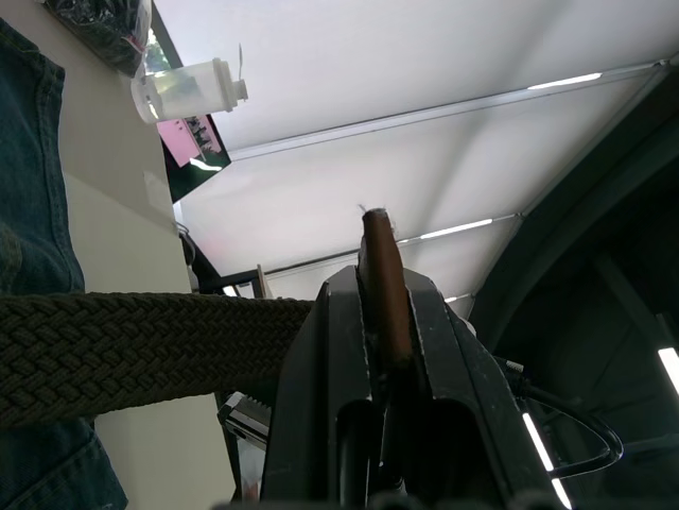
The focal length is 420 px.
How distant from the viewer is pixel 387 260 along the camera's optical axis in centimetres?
7.2

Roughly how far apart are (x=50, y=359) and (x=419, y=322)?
3.26 inches

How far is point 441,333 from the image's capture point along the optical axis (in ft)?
0.221

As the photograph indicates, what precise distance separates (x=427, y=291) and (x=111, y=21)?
1.659ft

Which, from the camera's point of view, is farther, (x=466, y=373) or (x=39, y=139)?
(x=39, y=139)

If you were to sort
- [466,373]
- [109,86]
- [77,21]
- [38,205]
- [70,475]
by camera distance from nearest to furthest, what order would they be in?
1. [466,373]
2. [70,475]
3. [38,205]
4. [77,21]
5. [109,86]

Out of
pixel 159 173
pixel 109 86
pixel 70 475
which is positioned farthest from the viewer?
pixel 159 173

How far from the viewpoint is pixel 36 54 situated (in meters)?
0.318

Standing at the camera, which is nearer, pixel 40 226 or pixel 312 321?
pixel 312 321

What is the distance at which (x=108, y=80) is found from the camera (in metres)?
0.509

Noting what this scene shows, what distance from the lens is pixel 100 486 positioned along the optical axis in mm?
254

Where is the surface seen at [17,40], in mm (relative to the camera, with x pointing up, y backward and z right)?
(156, -306, -236)

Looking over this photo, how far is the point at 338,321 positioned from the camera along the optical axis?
0.069 m

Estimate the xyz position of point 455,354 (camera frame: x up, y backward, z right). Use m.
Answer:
(-0.016, -0.064, 0.018)

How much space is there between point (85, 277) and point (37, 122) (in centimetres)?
12.4

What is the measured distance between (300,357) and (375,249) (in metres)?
0.022

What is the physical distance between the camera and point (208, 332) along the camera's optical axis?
0.103 metres

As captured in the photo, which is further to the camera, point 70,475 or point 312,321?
point 70,475

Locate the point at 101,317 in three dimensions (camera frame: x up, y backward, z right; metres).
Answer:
(-0.015, -0.094, -0.054)

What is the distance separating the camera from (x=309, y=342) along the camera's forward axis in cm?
6.8

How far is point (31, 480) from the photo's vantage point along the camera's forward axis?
20.5 cm

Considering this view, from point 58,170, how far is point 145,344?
0.296m
